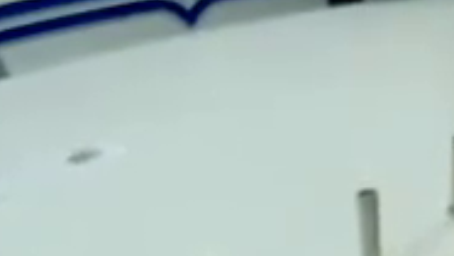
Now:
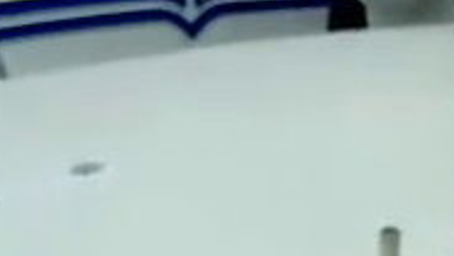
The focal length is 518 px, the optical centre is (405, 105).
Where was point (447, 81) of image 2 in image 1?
[440, 48]
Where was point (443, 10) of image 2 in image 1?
out of view
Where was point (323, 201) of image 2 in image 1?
[313, 171]
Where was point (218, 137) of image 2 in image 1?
[211, 117]
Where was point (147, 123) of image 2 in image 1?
[142, 108]
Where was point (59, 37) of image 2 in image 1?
[59, 35]
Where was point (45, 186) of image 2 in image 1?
[42, 177]
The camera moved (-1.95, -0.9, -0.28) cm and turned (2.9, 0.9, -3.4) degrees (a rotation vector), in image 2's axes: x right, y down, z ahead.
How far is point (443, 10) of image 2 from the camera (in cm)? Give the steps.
Match in image 1: out of view, so can't triangulate
Depth by eye ≈ 178.0 cm
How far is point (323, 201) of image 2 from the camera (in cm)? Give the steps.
Match in image 1: (313, 171)
Lens distortion: small
Corrected for the turn = (313, 171) rotated by (-2.9, -0.9, 3.4) degrees = (299, 192)
Shift in x = 299 − 323 = -24 px
Pixels from centre = 299 − 405 = -106 px
Depth = (focal length × move right − pixels from centre × move ahead) ÷ shift = (518 × (-1.95) − (-106) × (-0.28)) ÷ (-24) = (-1010.1 − 29.68) ÷ (-24) = -1039.78 ÷ (-24) = 43.3 cm
